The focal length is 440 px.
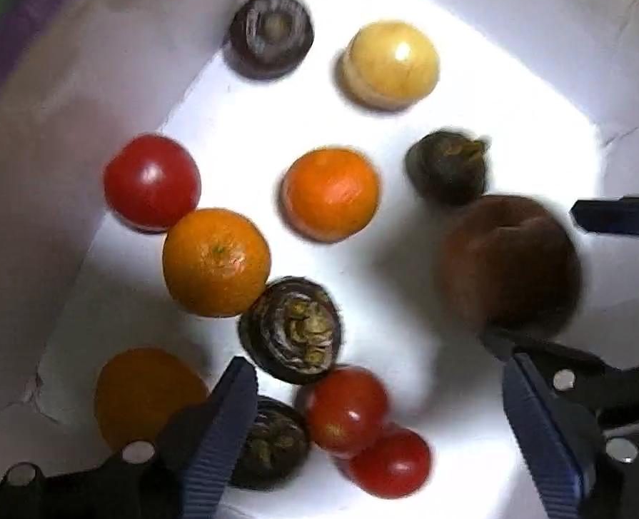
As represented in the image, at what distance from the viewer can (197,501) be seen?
0.241 feet

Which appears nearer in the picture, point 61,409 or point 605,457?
point 605,457

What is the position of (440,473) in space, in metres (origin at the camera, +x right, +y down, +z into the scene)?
(0.066, 0.124, 0.225)

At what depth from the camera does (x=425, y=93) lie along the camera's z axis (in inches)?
8.39

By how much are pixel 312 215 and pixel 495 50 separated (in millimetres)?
174

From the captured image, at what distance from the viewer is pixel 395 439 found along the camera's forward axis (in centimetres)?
19.1

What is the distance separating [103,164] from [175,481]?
0.493 feet

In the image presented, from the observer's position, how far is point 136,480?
0.07 m

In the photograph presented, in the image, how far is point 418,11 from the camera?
24.4 centimetres

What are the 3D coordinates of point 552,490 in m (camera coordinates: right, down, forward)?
(0.044, 0.046, 0.070)

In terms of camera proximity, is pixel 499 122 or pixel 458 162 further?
pixel 499 122

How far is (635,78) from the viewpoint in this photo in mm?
207

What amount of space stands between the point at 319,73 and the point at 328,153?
67 millimetres

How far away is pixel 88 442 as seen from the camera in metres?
0.18

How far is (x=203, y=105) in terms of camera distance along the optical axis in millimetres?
216

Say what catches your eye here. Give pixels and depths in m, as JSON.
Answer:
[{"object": "red tomato", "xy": [348, 410], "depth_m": 0.182}, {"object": "brown fruit", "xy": [508, 270], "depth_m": 0.182}, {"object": "yellow fruit", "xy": [390, 63], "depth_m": 0.201}]

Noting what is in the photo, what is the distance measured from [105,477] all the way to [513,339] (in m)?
0.15

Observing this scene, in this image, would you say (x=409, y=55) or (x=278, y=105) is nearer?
(x=409, y=55)
